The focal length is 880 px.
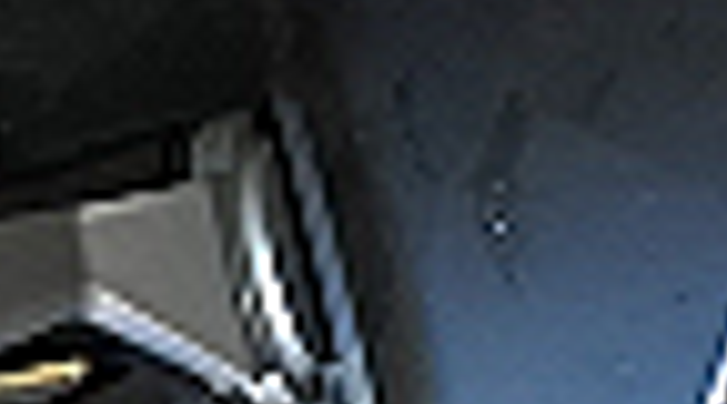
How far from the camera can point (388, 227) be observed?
1.307 ft

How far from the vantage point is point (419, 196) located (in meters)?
0.397

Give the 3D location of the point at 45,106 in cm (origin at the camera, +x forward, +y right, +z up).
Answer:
(46.1, -17.3, 5.3)

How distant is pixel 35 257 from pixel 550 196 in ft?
0.776

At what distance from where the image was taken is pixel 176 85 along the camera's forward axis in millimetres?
449

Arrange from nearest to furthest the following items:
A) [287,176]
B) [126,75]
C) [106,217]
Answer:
[106,217] → [287,176] → [126,75]

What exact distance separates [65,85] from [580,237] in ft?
0.885

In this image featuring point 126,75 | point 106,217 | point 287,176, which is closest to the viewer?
point 106,217

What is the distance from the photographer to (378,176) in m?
0.400

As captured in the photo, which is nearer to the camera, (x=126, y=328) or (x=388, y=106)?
(x=126, y=328)

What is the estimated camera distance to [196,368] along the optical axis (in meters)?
0.288

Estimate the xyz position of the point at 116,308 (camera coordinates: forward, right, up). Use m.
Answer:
(0.252, -0.072, -0.031)

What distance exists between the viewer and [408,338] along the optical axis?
0.395 metres

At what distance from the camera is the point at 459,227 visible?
39.4 centimetres

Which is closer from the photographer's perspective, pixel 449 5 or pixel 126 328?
pixel 126 328

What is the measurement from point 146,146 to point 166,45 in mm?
120

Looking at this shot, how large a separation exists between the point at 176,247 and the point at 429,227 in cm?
14.3

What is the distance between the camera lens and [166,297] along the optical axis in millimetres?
273

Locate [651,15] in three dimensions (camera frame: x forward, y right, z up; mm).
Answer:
(387, 115, 77)

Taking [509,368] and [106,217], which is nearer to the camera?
[106,217]

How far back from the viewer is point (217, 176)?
0.317 meters

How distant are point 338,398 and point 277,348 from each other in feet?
0.241

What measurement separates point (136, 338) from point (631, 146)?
0.223 meters
